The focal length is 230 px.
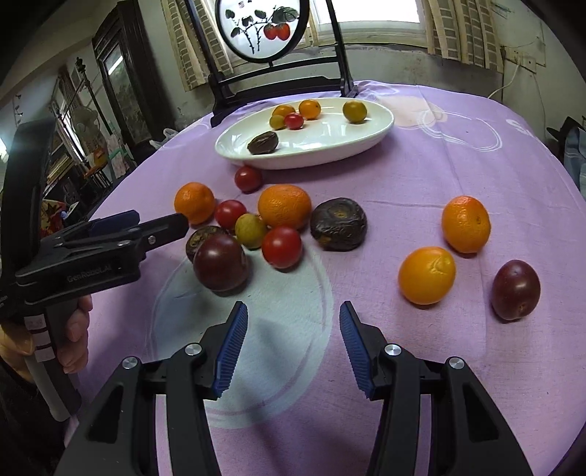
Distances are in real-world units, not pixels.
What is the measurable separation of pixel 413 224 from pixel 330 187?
91mm

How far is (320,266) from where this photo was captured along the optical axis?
16.4 cm

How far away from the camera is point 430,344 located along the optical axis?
10.9 cm

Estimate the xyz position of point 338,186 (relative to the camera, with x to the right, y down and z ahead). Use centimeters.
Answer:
(4.4, -6.3, 21.7)

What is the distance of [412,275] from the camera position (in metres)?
0.115

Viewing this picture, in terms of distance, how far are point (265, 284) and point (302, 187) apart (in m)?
0.115

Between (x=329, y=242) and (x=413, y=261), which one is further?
(x=329, y=242)

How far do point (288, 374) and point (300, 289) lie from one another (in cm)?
6.0

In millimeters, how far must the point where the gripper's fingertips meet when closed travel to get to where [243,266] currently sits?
51

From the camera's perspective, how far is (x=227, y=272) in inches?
5.68

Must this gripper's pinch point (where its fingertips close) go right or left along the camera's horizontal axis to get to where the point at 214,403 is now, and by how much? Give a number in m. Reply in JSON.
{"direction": "left", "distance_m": 0.052}

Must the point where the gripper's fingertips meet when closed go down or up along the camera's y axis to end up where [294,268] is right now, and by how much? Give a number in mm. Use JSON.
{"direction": "up", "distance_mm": 22}

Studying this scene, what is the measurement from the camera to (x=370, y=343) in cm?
8.1

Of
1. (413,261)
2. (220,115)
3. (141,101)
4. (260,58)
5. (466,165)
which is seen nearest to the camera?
(413,261)

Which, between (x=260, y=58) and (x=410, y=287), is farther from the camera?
(x=260, y=58)

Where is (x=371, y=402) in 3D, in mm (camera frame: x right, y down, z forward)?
(42, 84, 98)

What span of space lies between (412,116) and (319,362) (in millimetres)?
379

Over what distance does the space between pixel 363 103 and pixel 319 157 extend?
0.171 m

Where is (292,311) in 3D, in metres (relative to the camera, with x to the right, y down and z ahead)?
(-0.002, 0.041, 0.146)

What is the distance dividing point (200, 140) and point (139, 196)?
0.188 meters

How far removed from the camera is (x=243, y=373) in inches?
4.89

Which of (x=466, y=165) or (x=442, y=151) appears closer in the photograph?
(x=466, y=165)

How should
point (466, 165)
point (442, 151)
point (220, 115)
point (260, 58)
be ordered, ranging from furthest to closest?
point (220, 115), point (260, 58), point (442, 151), point (466, 165)

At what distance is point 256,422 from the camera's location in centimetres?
10.2

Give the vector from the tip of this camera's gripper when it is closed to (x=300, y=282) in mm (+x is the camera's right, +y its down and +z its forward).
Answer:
(3, -13, 30)

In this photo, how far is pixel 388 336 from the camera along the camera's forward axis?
0.393ft

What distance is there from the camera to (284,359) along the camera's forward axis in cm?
12.7
